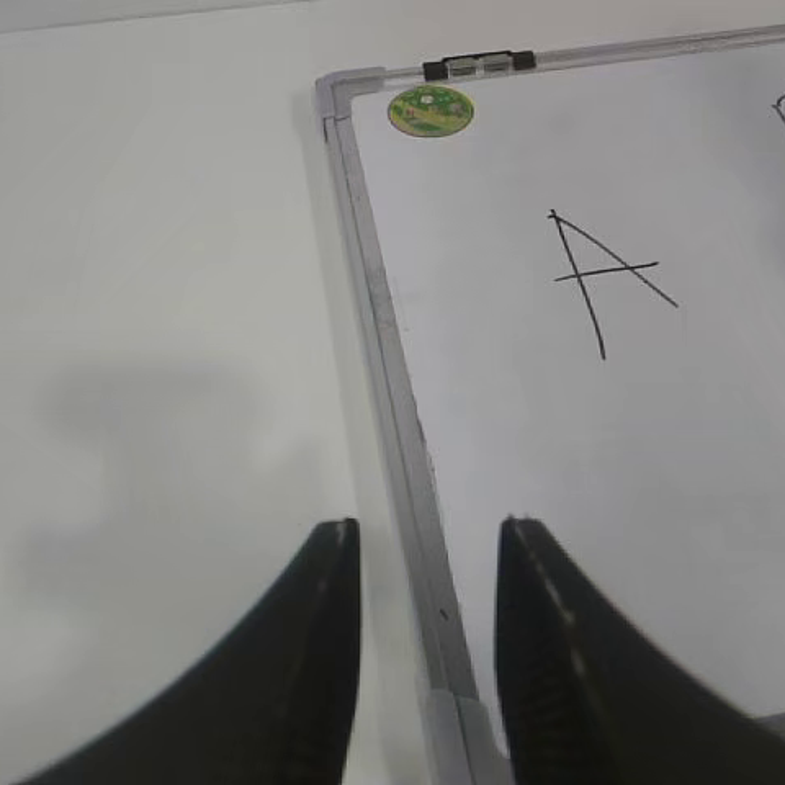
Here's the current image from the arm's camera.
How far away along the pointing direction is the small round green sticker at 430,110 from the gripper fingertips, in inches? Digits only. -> 17.4
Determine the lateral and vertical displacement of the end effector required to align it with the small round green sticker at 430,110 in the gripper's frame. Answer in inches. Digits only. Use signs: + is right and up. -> 0.2, 1.7
